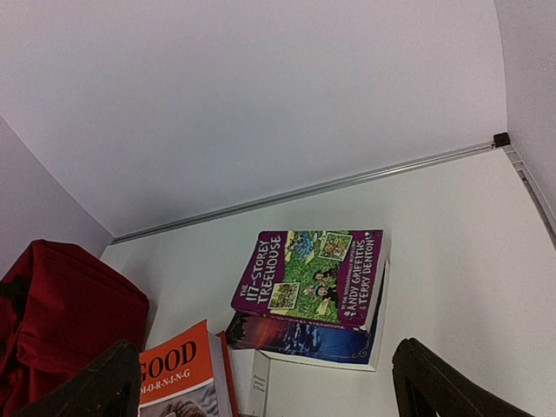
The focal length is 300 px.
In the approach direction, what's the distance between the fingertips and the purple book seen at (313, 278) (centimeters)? 23.4 cm.
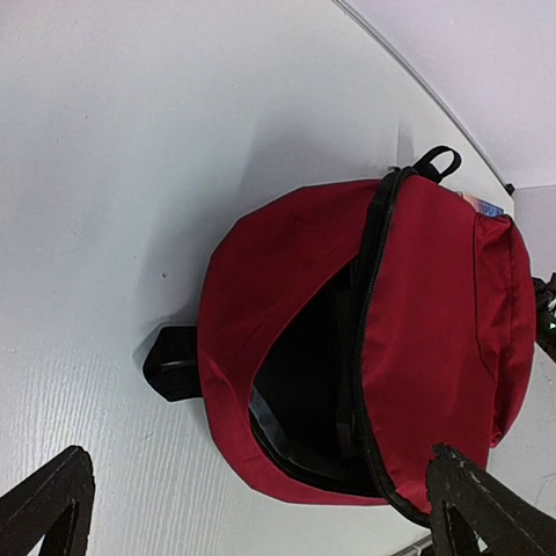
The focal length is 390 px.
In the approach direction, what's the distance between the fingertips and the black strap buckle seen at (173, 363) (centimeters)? 14.2 cm.
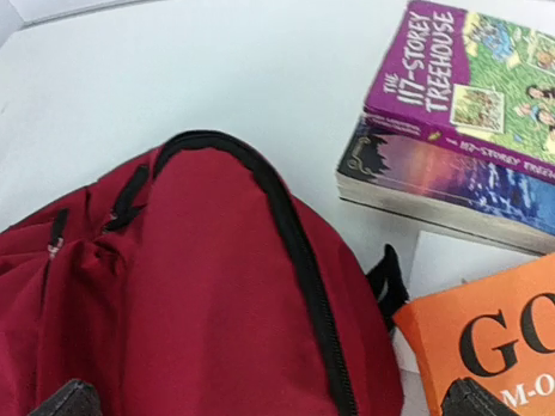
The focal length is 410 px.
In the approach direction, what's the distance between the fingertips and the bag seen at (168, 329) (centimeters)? 8.5 cm.
